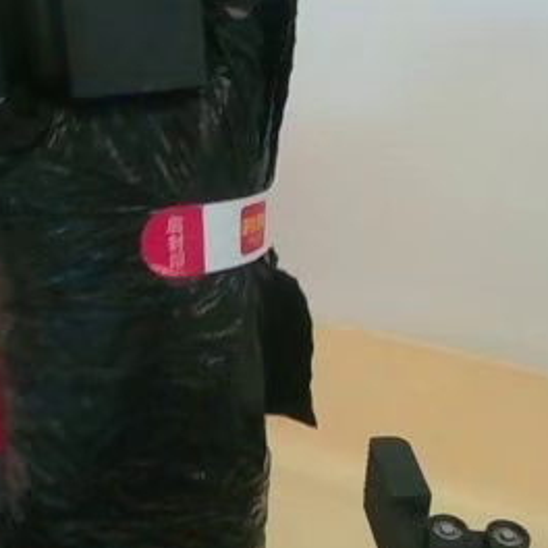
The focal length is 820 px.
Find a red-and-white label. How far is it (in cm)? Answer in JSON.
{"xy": [198, 239], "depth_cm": 11.5}
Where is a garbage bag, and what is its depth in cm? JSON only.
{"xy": [138, 378], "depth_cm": 12.1}
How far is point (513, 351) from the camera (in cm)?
45.8
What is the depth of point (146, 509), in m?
0.129
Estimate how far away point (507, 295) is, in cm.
44.8
